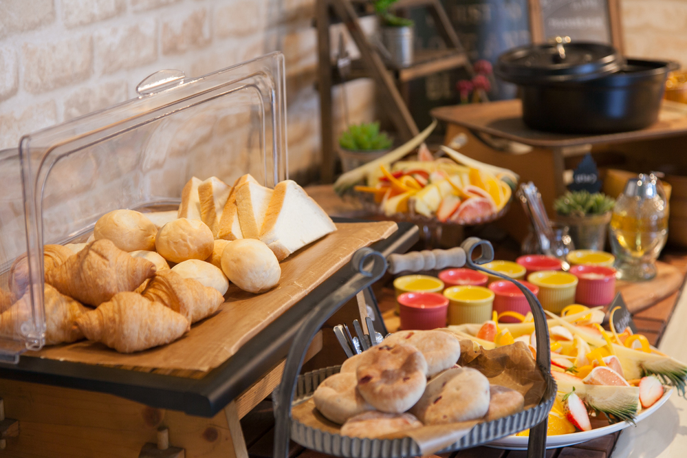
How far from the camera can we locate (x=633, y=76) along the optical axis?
154cm

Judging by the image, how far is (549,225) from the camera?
1534 mm

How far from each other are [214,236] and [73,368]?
0.28 m

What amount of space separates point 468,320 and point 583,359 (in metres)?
0.23

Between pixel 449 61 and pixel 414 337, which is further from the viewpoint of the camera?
pixel 449 61

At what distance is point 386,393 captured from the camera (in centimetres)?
58

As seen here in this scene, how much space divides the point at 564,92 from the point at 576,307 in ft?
1.85

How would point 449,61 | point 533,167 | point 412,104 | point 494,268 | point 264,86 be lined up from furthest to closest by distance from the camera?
point 412,104, point 449,61, point 533,167, point 494,268, point 264,86

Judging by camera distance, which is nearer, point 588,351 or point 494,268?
point 588,351

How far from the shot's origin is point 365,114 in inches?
103

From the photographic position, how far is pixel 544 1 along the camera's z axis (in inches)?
100

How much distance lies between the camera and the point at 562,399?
3.15 feet

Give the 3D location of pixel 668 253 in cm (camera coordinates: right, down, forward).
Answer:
(86, 6, 179)

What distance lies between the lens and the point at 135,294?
687mm

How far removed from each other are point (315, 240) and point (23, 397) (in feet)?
1.34

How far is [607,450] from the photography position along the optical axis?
0.94 metres

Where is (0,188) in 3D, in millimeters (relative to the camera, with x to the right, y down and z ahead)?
(-361, -43, 713)

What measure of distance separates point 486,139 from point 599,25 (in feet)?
3.40

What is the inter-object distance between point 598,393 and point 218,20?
4.05 feet

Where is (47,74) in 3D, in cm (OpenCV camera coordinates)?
(-52, -27, 119)

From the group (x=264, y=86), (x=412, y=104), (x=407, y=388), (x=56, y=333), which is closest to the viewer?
(x=407, y=388)

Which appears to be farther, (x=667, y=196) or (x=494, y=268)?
(x=667, y=196)

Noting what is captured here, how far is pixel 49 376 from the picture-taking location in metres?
0.64
